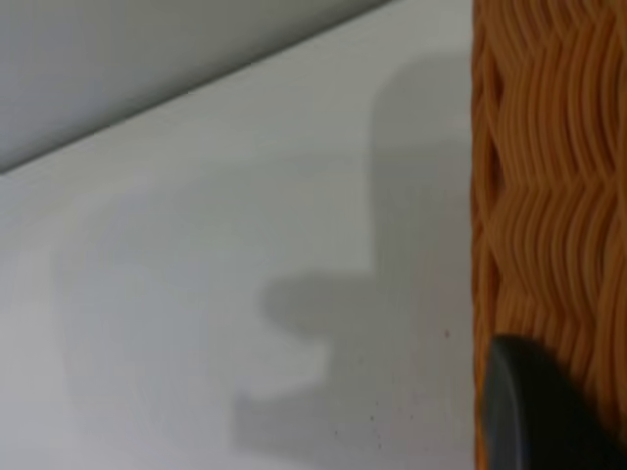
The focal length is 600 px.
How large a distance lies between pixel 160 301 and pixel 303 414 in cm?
9.7

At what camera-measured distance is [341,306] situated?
31.7 cm

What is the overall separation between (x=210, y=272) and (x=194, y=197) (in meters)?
0.045

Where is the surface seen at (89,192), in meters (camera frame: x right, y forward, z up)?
(-0.131, 0.343, 0.028)

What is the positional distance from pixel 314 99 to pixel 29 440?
0.238 m

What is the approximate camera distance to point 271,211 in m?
0.331

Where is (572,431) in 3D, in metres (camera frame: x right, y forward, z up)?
(0.038, 0.091, -0.028)

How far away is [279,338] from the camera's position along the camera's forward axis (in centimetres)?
31.6

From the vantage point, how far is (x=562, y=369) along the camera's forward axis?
110 mm

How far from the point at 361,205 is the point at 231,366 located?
11.1 cm

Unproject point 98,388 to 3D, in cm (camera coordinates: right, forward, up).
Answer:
(-11.6, 31.6, -7.7)

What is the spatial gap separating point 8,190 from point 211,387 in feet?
0.540

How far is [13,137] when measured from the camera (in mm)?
358

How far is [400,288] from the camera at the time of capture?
31.6 centimetres

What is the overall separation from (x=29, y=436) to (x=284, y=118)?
21.7cm

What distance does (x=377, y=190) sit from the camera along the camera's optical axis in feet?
1.079

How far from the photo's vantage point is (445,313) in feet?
1.021

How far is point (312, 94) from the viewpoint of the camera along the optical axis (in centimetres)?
34.5
